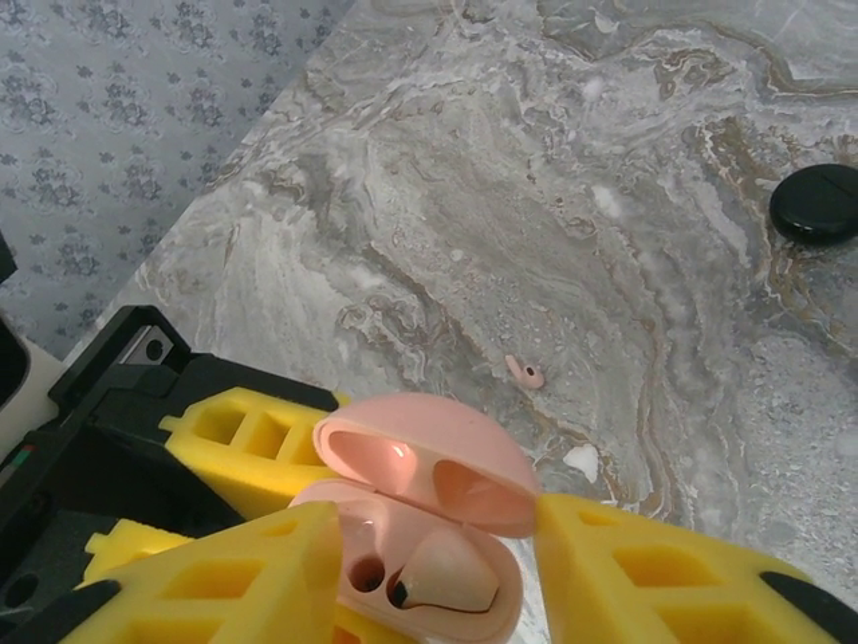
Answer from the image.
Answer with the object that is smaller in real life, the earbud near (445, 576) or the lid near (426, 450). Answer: the earbud
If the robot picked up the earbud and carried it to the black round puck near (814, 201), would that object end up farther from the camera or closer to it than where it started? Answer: farther
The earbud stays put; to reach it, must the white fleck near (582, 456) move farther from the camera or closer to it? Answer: closer
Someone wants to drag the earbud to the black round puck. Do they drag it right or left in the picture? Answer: right
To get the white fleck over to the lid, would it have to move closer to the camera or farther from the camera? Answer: closer
